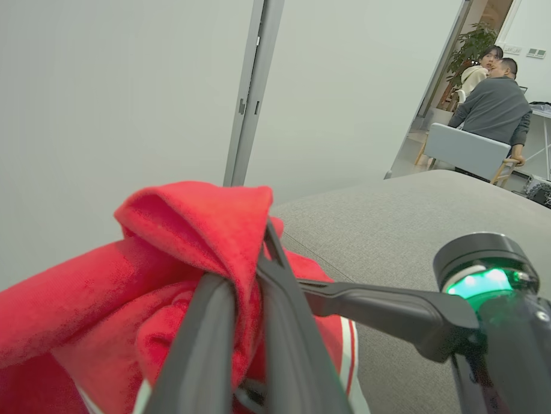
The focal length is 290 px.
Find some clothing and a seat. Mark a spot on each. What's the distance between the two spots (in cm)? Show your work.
Clothing: at (496, 112), depth ≈ 227.5 cm
Seat: at (477, 154), depth ≈ 237.3 cm
Offset in the image plane ≈ 33.5 cm
Depth offset = 237.3 - 227.5 = 9.8 cm
Distance = √(offset in the image plane² + depth offset²) = √(33.5² + 9.8²) = 34.9 cm
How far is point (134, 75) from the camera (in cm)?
54.4
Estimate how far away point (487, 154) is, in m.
2.305
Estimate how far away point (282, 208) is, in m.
0.605
